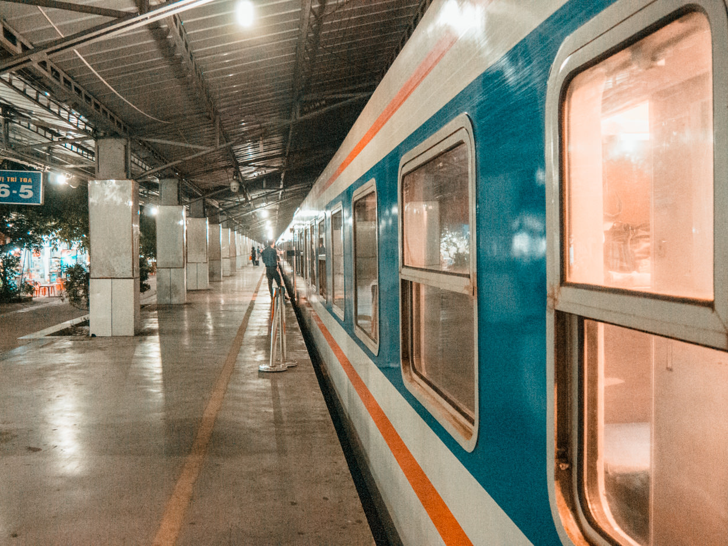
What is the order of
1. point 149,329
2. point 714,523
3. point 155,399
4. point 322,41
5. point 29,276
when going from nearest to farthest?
point 714,523 < point 155,399 < point 322,41 < point 149,329 < point 29,276

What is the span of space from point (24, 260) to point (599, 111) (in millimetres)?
23015

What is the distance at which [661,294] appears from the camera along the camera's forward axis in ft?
3.55

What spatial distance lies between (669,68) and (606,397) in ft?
2.44

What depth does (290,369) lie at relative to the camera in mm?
7988

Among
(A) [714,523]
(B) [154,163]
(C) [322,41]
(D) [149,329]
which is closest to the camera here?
(A) [714,523]

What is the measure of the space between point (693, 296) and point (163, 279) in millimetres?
17431

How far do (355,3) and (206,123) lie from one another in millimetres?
4556

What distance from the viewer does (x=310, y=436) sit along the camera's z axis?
5.27 m

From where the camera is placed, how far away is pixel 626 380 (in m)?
1.41

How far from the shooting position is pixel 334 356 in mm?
6465

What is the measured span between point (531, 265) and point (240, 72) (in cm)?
845

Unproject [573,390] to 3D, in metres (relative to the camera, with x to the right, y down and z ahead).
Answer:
(0.51, 0.29, 1.39)

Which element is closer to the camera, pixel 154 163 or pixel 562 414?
pixel 562 414

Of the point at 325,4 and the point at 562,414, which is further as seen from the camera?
the point at 325,4

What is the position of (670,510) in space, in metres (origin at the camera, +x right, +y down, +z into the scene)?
(0.75, 0.58, 1.39)

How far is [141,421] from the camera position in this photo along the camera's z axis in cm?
570

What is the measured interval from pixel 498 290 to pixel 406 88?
4.80 feet

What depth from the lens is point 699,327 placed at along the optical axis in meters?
0.96

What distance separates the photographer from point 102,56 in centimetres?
734

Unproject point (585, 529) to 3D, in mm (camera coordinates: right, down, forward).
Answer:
(519, 602, 1339)

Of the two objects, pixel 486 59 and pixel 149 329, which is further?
pixel 149 329

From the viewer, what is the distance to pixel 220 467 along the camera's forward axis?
4534 millimetres
